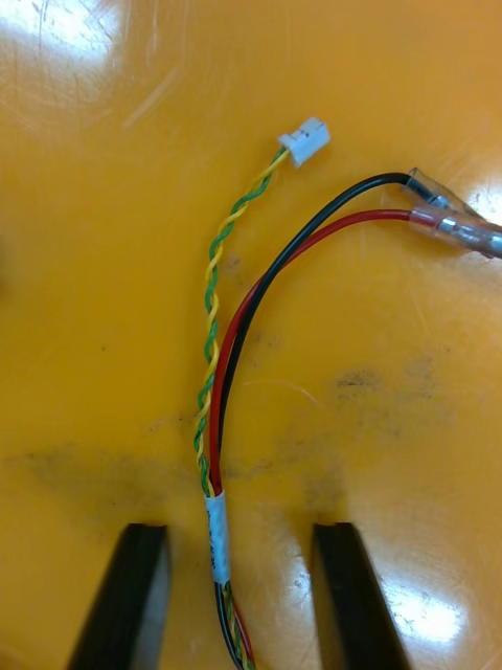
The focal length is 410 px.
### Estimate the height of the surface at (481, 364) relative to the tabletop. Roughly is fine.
Roughly 0 in

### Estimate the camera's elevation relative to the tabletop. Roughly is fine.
Roughly 3 in

